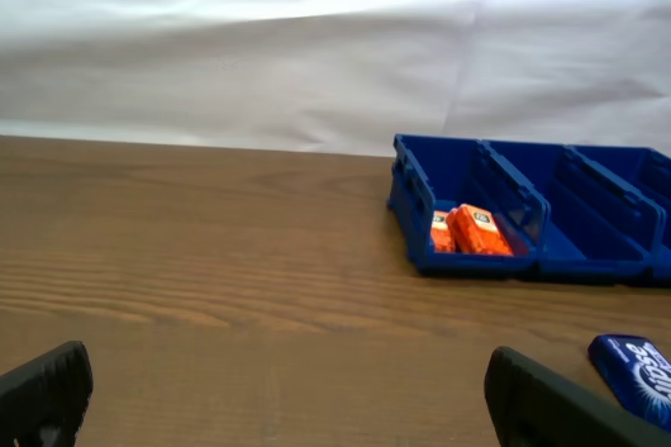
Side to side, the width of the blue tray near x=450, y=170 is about 0.160 m.
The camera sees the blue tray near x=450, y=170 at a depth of 0.473 m.
